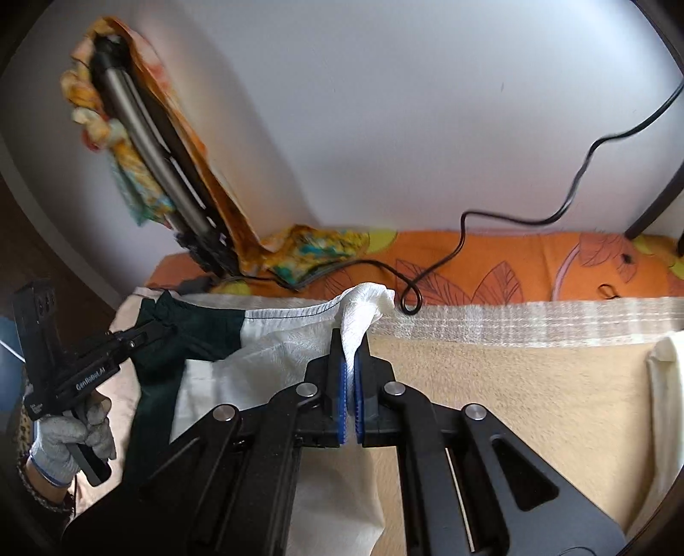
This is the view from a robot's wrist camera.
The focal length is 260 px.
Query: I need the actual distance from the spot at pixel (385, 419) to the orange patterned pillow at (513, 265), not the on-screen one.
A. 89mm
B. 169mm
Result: B.
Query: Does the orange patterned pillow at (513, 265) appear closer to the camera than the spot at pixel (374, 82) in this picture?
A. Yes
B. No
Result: B.
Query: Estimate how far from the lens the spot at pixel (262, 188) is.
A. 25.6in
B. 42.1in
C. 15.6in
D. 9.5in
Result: D.
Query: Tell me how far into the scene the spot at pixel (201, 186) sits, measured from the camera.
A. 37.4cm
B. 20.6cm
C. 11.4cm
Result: B.
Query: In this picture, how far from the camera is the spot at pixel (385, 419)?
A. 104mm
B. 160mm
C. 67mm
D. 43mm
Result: C.
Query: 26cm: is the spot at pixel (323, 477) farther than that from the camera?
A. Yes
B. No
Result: B.
